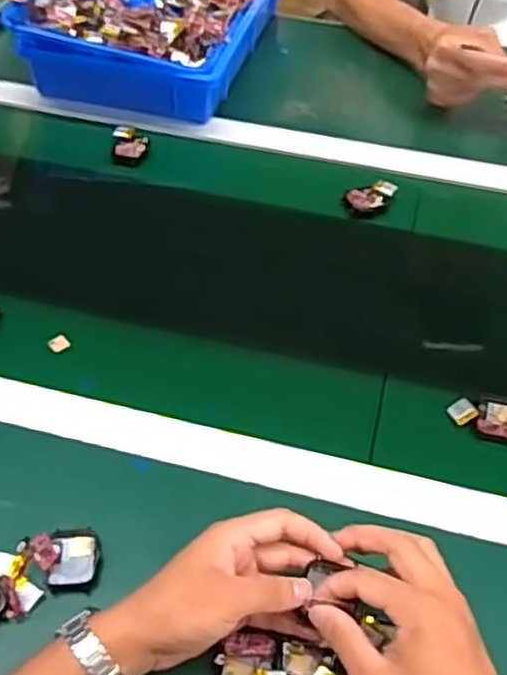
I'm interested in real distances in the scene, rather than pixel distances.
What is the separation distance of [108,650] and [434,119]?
2.440 feet

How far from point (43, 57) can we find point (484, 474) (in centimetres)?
65.6

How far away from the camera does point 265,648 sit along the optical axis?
1.490ft

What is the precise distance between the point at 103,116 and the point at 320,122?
9.87 inches

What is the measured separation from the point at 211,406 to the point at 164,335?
0.248 feet

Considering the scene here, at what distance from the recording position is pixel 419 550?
1.406 feet

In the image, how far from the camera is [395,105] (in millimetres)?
930

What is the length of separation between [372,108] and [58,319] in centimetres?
49.0

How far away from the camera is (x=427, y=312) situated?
115.8 centimetres

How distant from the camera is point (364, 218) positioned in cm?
77.8

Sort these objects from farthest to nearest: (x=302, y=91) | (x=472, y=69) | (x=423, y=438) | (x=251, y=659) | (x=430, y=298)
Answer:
(x=430, y=298) > (x=302, y=91) > (x=472, y=69) > (x=423, y=438) > (x=251, y=659)

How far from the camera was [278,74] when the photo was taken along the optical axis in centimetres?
95.3

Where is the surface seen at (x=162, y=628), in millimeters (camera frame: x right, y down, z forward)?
(-53, 170, 409)

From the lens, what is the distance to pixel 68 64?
0.853 meters

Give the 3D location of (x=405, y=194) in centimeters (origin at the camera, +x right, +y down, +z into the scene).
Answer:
(16.0, -14.8, 79.8)

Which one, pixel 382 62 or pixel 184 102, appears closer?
pixel 184 102

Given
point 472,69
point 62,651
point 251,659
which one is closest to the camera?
point 62,651

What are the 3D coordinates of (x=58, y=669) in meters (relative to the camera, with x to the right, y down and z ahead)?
(-0.110, 0.188, 0.393)

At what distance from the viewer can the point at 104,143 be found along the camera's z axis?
32.87 inches

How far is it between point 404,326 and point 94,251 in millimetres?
527

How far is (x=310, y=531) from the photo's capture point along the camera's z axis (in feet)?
1.461

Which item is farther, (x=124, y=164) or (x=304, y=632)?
(x=124, y=164)

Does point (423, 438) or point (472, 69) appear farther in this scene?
point (472, 69)
